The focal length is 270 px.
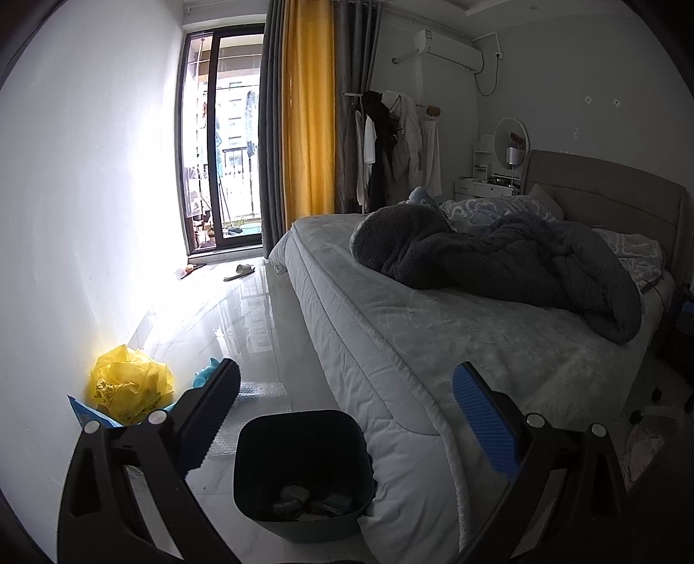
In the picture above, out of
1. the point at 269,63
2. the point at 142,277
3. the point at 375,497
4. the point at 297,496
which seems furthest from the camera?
the point at 269,63

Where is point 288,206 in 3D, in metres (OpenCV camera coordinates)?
(-0.445, -0.638, 2.007)

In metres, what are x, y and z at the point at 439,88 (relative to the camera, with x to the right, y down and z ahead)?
(0.961, -2.042, 2.046)

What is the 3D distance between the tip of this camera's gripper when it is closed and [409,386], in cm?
22.9

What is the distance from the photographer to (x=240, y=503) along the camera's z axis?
0.284 meters

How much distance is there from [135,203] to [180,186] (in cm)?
91.5

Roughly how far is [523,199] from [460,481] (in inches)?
74.60

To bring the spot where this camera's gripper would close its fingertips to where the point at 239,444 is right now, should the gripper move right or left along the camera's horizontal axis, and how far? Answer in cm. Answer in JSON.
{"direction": "left", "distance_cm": 18.4}

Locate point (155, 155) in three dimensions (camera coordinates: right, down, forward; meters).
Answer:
(-1.311, -0.909, 1.326)

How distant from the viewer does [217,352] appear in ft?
3.466

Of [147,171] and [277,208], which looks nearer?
[147,171]

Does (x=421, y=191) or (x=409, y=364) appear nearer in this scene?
(x=409, y=364)

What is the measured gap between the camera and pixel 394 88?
197.3cm

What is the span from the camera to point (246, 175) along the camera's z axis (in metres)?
2.152

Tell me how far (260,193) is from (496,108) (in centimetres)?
251.9

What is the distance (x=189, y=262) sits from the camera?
2106 mm

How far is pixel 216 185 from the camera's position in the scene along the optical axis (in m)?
2.050

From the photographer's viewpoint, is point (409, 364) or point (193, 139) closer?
point (409, 364)

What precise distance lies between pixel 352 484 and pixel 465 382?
57.8 cm

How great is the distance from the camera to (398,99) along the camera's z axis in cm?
181.7

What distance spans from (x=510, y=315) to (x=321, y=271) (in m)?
0.495

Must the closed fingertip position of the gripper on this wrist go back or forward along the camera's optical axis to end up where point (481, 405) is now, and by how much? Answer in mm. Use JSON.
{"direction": "back", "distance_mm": 46}

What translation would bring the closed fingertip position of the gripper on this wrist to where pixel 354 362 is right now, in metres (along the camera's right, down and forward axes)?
(0.016, 0.101, 0.340)

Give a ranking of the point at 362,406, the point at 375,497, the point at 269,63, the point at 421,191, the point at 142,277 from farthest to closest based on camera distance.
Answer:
1. the point at 269,63
2. the point at 142,277
3. the point at 421,191
4. the point at 362,406
5. the point at 375,497

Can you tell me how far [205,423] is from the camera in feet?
0.251

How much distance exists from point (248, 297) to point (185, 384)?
0.758m

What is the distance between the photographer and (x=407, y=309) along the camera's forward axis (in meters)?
0.493
